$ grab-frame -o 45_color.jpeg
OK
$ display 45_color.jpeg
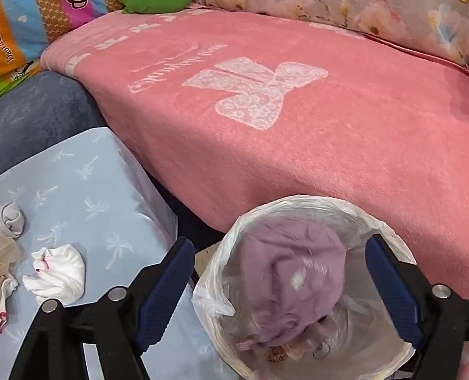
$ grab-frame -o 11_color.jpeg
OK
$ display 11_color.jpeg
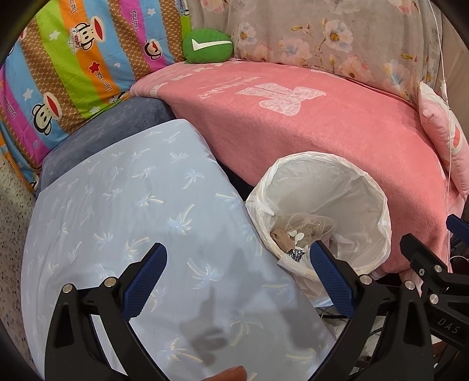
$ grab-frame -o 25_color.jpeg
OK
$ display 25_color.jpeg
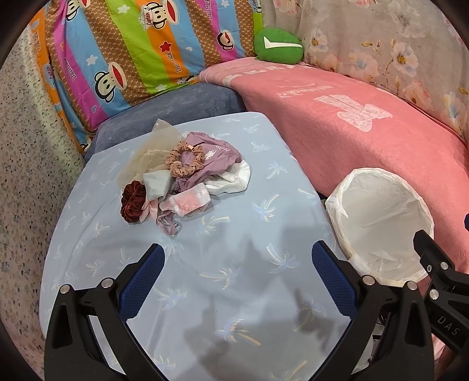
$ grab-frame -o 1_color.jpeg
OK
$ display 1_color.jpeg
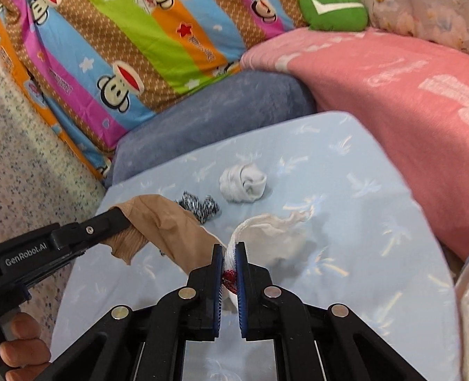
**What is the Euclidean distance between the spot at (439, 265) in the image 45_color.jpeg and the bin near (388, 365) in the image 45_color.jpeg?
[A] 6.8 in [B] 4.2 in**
A

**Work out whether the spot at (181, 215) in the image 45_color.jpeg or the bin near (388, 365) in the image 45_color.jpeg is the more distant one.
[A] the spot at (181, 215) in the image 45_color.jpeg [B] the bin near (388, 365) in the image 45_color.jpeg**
A

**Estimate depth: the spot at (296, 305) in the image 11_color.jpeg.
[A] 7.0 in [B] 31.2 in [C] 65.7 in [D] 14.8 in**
A

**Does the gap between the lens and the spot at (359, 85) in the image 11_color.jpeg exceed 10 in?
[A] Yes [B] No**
A

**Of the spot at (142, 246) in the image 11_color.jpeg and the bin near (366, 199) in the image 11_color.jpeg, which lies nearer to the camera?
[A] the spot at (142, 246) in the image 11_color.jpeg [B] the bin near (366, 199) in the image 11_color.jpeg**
A

